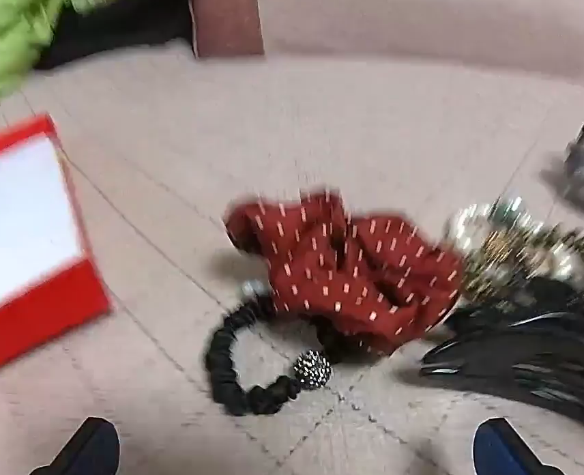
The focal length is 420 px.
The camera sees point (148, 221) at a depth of 17.2 centimetres.
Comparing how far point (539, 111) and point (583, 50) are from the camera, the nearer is point (539, 111).
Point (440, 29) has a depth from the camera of 49.3 centimetres.
